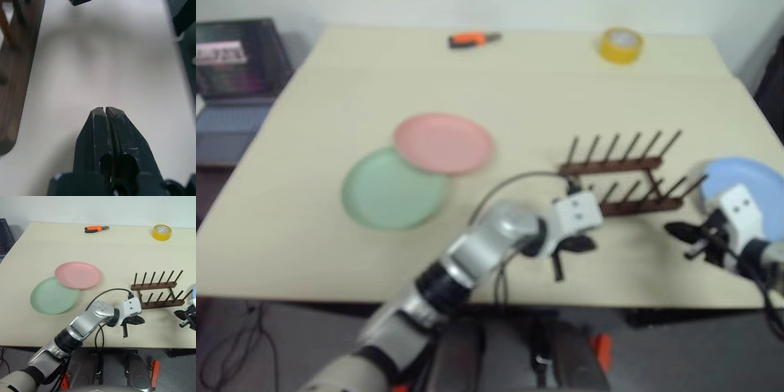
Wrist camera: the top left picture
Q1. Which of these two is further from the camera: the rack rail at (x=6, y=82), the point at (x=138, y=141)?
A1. The rack rail at (x=6, y=82)

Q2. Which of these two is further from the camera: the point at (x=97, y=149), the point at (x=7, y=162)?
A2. The point at (x=7, y=162)

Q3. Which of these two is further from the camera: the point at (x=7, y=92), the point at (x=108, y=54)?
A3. The point at (x=108, y=54)

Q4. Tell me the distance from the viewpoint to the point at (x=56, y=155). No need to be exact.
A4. Approx. 11 cm

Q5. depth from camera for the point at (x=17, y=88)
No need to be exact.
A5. Approx. 12 cm

